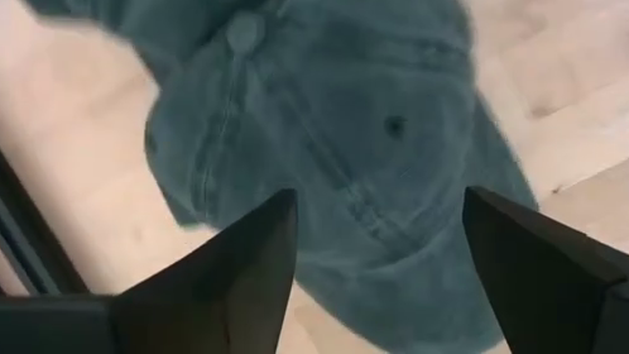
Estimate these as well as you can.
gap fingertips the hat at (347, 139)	54 millimetres
